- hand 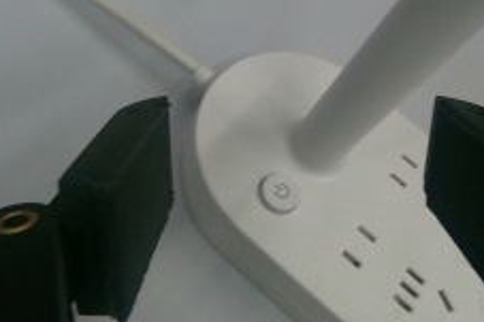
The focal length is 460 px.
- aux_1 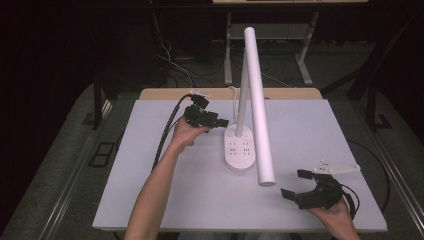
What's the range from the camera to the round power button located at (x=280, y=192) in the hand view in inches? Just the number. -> 6.8
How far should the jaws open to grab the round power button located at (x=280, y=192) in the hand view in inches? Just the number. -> 0.6
